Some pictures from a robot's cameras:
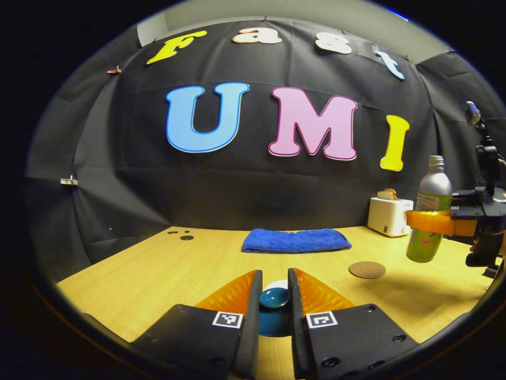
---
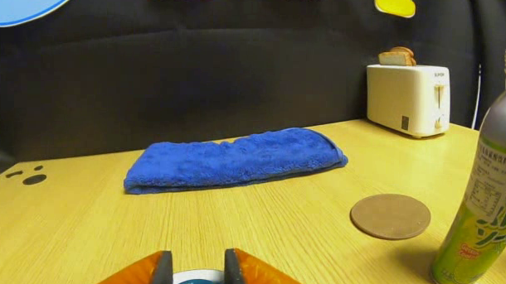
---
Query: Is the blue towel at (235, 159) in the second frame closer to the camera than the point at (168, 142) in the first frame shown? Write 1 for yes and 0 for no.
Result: 1
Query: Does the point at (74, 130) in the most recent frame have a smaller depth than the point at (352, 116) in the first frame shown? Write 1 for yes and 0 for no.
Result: 1
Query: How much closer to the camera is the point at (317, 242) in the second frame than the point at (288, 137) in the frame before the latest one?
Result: 0.34 m.
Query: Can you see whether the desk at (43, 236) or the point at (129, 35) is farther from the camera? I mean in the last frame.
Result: The point at (129, 35).
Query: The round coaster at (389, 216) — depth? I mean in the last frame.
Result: ~0.27 m.
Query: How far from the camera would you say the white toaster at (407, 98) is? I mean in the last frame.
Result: ~0.51 m.
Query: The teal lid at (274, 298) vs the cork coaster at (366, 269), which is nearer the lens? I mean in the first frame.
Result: The teal lid.
